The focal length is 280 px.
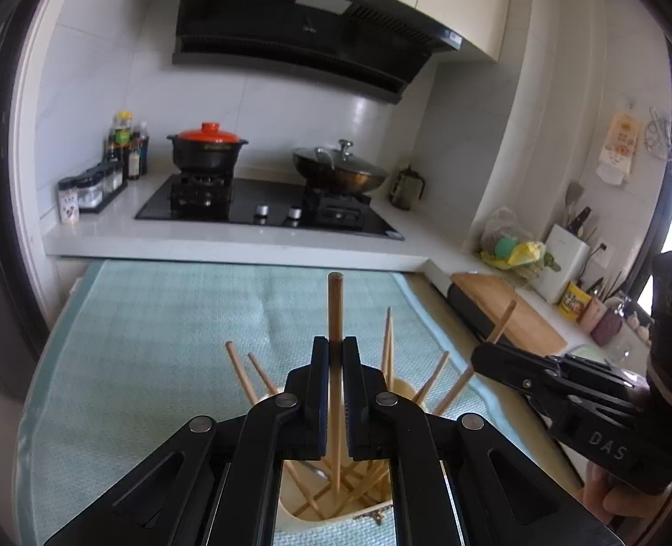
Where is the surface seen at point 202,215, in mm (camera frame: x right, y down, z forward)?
(-330, -142, 622)

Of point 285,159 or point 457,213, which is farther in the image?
point 285,159

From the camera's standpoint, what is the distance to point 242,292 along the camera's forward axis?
520 millimetres

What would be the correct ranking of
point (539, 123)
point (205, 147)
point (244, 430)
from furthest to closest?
point (539, 123) → point (205, 147) → point (244, 430)

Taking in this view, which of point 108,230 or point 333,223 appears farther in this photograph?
point 333,223

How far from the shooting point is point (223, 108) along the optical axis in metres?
0.845

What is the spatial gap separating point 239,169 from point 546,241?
46.38 inches

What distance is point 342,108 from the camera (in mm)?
989

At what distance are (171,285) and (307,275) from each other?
0.297m

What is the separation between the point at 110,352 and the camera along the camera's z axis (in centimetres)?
30.6

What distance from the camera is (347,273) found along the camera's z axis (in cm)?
67.5

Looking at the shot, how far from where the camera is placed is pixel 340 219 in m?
0.823

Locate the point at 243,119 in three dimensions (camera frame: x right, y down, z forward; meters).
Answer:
(-0.350, -0.585, 0.896)

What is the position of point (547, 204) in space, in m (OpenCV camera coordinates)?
(0.740, -0.241, 0.740)

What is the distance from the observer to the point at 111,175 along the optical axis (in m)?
0.578

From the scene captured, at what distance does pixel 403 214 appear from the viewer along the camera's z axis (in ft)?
3.552

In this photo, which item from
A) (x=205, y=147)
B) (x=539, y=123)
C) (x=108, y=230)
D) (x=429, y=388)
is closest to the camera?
(x=429, y=388)

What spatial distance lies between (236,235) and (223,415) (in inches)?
15.67

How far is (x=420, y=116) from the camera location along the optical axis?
109.3 cm

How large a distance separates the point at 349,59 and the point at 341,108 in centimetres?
23.8

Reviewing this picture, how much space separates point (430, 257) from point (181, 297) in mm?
643

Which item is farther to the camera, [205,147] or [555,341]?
[205,147]

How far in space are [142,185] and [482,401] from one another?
109.2cm
